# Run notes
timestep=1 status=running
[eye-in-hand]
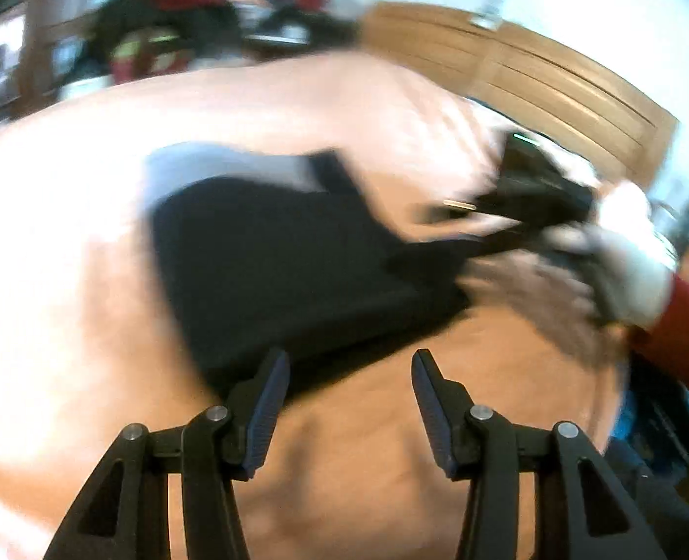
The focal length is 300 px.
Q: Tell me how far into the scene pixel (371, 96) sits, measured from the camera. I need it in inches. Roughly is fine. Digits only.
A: 29
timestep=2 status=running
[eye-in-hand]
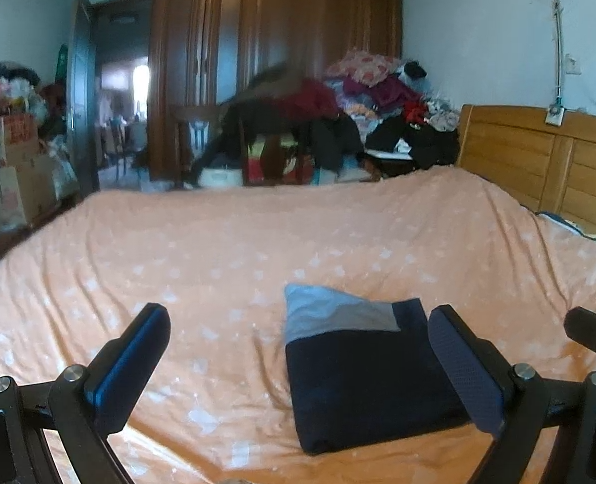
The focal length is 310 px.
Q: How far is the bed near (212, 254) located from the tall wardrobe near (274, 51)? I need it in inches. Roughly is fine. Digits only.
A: 67
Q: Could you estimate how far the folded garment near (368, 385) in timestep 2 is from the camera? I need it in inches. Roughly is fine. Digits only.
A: 15
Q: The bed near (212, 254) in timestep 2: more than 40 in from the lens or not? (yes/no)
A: No
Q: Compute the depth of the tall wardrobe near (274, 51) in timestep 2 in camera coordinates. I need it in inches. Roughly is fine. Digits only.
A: 73
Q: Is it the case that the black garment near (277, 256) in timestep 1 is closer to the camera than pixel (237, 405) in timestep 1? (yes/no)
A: No
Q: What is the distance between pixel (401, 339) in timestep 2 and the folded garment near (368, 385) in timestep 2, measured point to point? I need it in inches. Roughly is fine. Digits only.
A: 5
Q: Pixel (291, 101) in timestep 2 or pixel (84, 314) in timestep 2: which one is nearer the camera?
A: pixel (84, 314) in timestep 2
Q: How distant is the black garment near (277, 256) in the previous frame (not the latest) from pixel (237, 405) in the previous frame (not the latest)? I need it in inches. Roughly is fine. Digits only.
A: 7
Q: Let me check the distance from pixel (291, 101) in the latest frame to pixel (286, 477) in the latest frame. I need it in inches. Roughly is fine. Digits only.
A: 65
